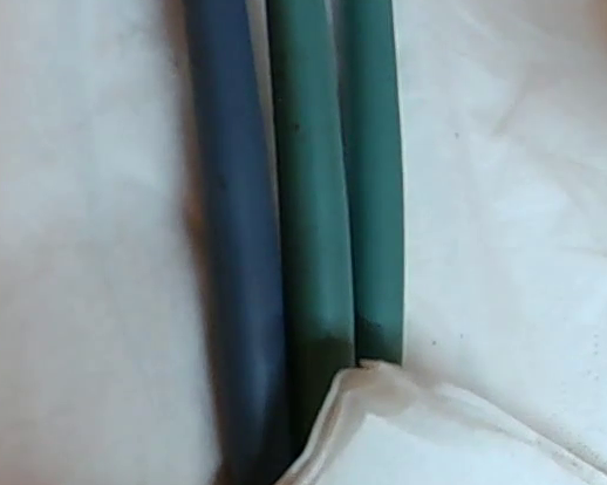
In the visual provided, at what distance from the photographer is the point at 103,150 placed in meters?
0.082

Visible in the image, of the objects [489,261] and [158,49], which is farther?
[489,261]

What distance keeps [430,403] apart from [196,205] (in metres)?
0.044

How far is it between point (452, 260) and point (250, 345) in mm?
41

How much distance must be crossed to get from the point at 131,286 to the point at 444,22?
0.217ft

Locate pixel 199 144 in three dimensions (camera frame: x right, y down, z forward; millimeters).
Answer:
(-12, -11, 88)

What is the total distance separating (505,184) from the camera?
12.5 cm

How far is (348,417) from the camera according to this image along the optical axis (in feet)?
0.309

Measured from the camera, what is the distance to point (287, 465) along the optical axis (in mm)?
93

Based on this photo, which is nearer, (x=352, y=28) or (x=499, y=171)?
(x=352, y=28)

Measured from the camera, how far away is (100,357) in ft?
0.267

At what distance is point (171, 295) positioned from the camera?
87 millimetres

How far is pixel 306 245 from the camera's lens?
0.092 metres

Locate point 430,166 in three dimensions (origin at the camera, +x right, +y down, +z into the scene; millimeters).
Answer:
(19, -11, 114)

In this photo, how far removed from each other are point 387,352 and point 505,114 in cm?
4.8

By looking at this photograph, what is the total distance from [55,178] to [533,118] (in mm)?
85

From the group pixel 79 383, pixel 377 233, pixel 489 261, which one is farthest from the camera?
pixel 489 261

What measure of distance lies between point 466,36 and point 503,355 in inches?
2.00

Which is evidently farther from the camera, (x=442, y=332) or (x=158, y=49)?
(x=442, y=332)

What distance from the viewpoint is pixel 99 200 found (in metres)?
0.082

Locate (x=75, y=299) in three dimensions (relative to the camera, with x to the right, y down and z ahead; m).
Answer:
(-0.024, 0.006, 0.080)

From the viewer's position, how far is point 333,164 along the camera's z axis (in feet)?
0.303

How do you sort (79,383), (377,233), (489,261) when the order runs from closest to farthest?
1. (79,383)
2. (377,233)
3. (489,261)
